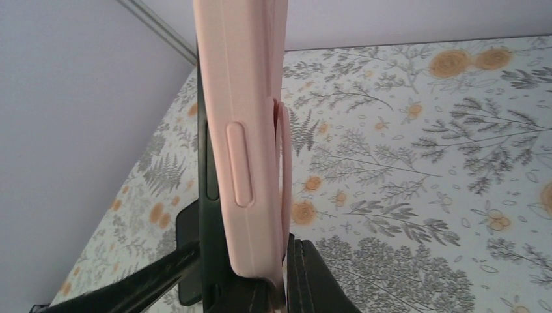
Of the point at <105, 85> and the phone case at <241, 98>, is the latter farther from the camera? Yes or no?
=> No
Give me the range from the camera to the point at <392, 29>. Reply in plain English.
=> Looking through the camera, the point at <392, 29> is about 364 mm away.
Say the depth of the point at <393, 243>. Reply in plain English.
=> From where the picture was taken, the point at <393, 243> is about 270 mm away.
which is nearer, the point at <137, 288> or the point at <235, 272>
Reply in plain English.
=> Comparing how far the point at <137, 288> and the point at <235, 272> are from the camera, the nearer is the point at <235, 272>.
